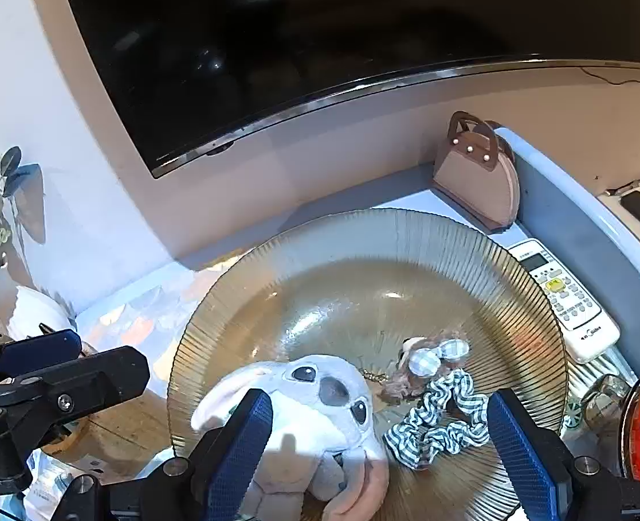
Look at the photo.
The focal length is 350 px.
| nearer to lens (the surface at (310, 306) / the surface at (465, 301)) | the surface at (465, 301) |
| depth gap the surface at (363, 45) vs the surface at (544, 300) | 4.2 centimeters |
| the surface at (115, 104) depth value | 22.3 centimeters |
